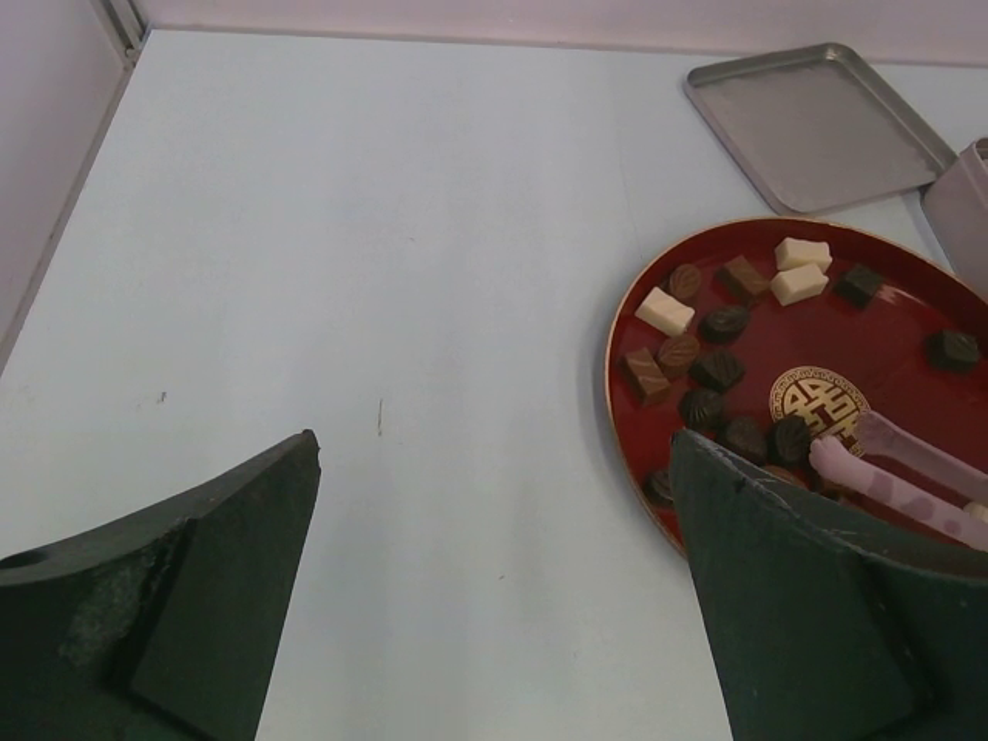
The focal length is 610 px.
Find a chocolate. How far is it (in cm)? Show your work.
Pixel: (718, 371)
Endpoints: (701, 355), (732, 386)
Size in the image = sqrt((732 - 701)^2 + (386 - 355)^2) = 44 px
Real size ≈ 2.8 cm
Depth = focal length * real size / size in the image = 610 * 2.8 / 44 = 38.8 cm
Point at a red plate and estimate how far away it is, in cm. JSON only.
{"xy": [869, 346], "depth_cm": 42.6}
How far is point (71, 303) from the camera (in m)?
0.413
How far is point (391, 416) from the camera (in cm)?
38.5
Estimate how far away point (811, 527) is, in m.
0.087
